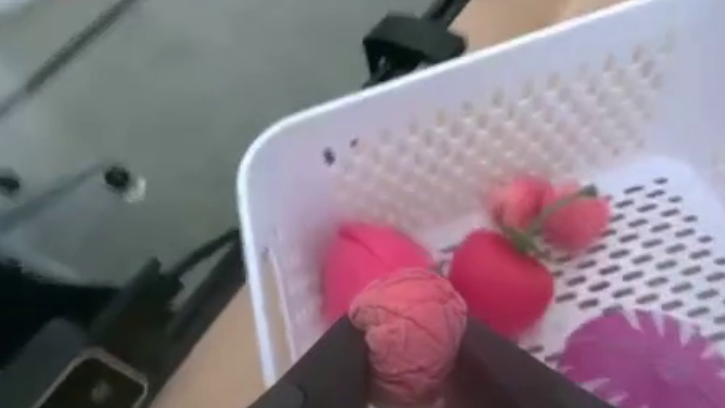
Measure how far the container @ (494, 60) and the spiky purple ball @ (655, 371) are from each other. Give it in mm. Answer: Approx. 124 millimeters.
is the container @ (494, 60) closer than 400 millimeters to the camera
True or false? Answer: True.
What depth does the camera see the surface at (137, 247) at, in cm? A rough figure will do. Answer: Approx. 135 centimeters.
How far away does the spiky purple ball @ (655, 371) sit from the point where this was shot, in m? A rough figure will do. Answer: Approx. 0.18 meters.
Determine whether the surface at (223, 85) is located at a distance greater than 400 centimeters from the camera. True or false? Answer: False.
